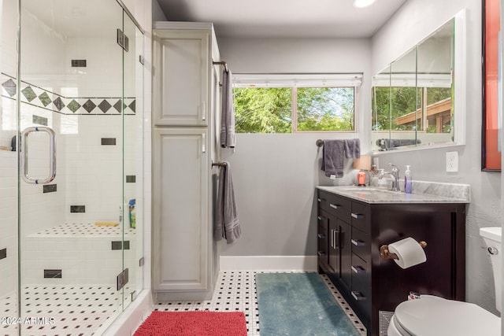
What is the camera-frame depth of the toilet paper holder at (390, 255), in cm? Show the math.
Opposite edges: (379, 251), (426, 246)
Actual size across the view: about 26.1 cm
Apparent size = sqrt((426 - 379)^2 + (251 - 246)^2) = 47 px
Focal length: about 260 px
Distance = focal length * actual size / apparent size = 260 * 26.1 / 47 = 144.4 cm
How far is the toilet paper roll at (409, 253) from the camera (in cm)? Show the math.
Opposite edges: (393, 260), (423, 249)
Actual size across the view: about 16.2 cm
Apparent size = sqrt((423 - 393)^2 + (260 - 249)^2) = 32 px
Distance = focal length * actual size / apparent size = 260 * 16.2 / 32 = 131.6 cm
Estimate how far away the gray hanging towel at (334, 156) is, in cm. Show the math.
Opposite edges: (331, 139), (329, 176)
Actual size across the view: about 38.0 cm
Apparent size = sqrt((331 - 329)^2 + (176 - 139)^2) = 37 px
Distance = focal length * actual size / apparent size = 260 * 38.0 / 37 = 267.0 cm
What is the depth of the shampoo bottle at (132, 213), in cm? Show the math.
Opposite edges: (132, 198), (132, 228)
Actual size across the view: about 22.0 cm
Apparent size = 228 - 198 = 30 px
Distance = focal length * actual size / apparent size = 260 * 22.0 / 30 = 190.7 cm
